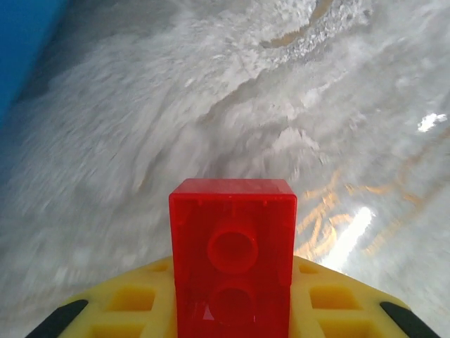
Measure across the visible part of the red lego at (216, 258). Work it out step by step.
Actual span ≈ 3.0 cm
Opposite edges: (174, 258), (292, 258)
Span in pixels = 292 - 174 = 118 px
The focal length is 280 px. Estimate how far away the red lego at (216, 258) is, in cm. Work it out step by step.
Distance = focal length · actual span / span in pixels = 280 · 3.0 / 118 = 7.1 cm
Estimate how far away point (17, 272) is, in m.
0.130
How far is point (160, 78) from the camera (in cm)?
11.4
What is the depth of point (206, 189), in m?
0.074
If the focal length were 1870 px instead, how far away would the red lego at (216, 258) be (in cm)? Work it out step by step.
Distance = focal length · actual span / span in pixels = 1870 · 3.0 / 118 = 47.5 cm
